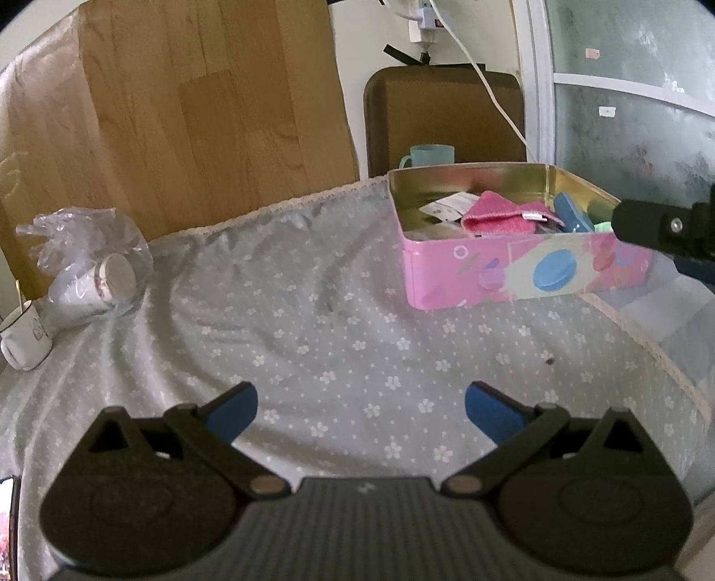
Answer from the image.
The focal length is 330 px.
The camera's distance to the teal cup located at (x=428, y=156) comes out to 523 mm.
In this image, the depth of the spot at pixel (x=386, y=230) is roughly 474 mm.
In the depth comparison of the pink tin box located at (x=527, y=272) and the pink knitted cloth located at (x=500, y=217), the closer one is the pink tin box.
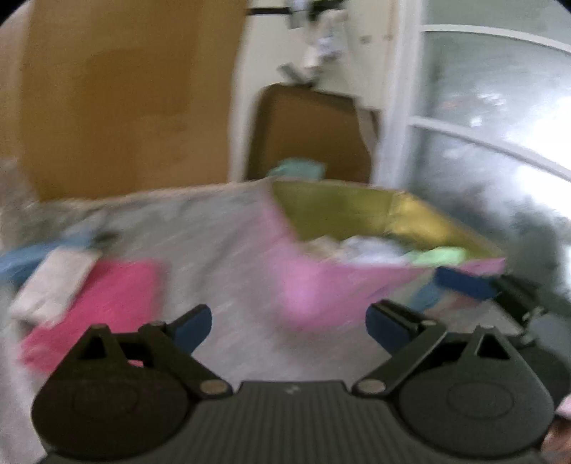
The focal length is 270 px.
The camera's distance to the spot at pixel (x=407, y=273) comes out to 223 mm.
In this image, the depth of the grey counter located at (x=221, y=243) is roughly 357 mm.
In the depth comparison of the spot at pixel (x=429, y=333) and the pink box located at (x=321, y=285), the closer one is the spot at pixel (x=429, y=333).
